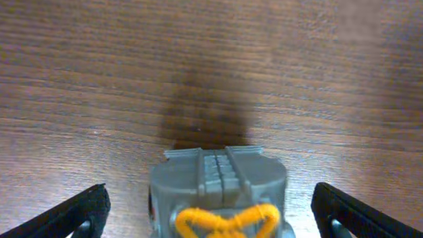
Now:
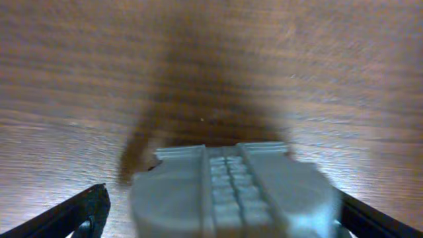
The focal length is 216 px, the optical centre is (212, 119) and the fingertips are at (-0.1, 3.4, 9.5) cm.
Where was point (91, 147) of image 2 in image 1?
[108, 151]
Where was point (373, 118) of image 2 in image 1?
[337, 128]
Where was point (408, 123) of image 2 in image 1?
[367, 132]
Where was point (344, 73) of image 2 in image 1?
[311, 92]
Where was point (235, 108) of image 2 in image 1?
[225, 121]
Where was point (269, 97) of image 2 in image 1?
[253, 111]
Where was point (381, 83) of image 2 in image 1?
[342, 100]
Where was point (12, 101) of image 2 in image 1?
[46, 114]
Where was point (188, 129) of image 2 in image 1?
[188, 137]
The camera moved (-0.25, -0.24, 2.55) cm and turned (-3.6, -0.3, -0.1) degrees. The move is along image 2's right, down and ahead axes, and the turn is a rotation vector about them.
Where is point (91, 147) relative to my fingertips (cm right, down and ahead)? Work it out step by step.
Match in image 1: (108, 151)
Lens distortion: small
Corrected for the turn = (108, 151) rotated by (3.6, 0.3, 0.1) degrees = (110, 137)
Parallax in x = 110 - 91 = 19 px
Pixels from centre = 110 - 212 = -102 px
Depth = (focal length * move right - pixels from centre * move ahead) / parallax = (216 * (-0.25) - (-102) * 2.55) / 19 = (-54 - (-260.1)) / 19 = 206.1 / 19 = 10.8 cm
Right of the camera = (x - centre x) * depth / focal length = (91 - 212) * 10.8 / 216 = -6.1 cm
Down from the camera = (y - centre y) * depth / focal length = (147 - 119) * 10.8 / 216 = 1.4 cm
Offset = (right, down, depth) - fingertips = (-6.1, 1.4, 10.8) - (-0.1, 3.4, 9.5) = (-6.0, -2.0, 1.3) cm
Between the fingers? no
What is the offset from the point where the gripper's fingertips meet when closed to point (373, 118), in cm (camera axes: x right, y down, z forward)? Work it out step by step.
Match in image 1: (337, 128)
Lens distortion: small
Corrected for the turn = (337, 128) rotated by (3.6, 0.3, 0.1) degrees = (338, 115)
Parallax in x = 338 - 373 = -35 px
Pixels from centre = 338 - 212 = 126 px
Depth = (focal length * move right - pixels from centre * move ahead) / parallax = (216 * (-0.25) - 126 * 2.55) / (-35) = (-54 - 321.3) / (-35) = -375.3 / (-35) = 10.7 cm
Right of the camera = (x - centre x) * depth / focal length = (373 - 212) * 10.7 / 216 = 8.0 cm
Down from the camera = (y - centre y) * depth / focal length = (118 - 119) * 10.7 / 216 = 0.0 cm
Offset = (right, down, depth) - fingertips = (8.0, 0.0, 10.7) - (-0.1, 3.4, 9.5) = (8.1, -3.4, 1.2) cm
Between the fingers? no
